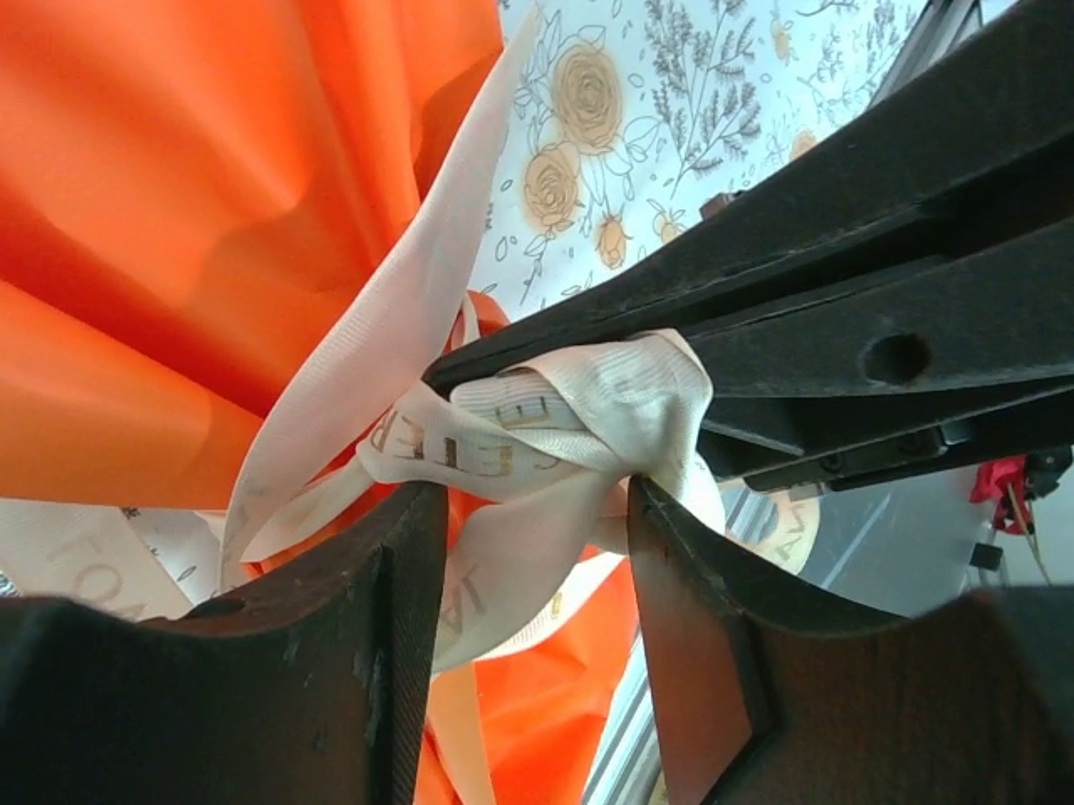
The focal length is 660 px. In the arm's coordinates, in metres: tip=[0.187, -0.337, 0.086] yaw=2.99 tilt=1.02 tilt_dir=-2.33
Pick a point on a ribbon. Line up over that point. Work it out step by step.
Ribbon: at (563, 411)
Spot straight below the gripper: (536, 486)
Error right in the image: about -0.017 m, after correcting for the viewing angle (in raw pixels, the point is right of the landing spot)
Error up in the image: about 0.021 m
Image right, in the arm's axes = (cos(yaw), sin(yaw)) = (cos(2.99), sin(2.99)) = (-0.989, 0.151)
Image up, in the arm's axes = (-sin(yaw), cos(yaw)) = (-0.151, -0.989)
Move = error right * image right + error up * image up = -0.017 * (-0.989, 0.151) + 0.021 * (-0.151, -0.989) = (0.014, -0.023) m
Goal = tip + move = (0.187, -0.337) + (0.014, -0.023) = (0.201, -0.360) m
Length of the move = sqrt(0.014^2 + (-0.023)^2) = 0.027 m
Lined up before moving (within 0.02 m)? 0.027 >= 0.02, so no
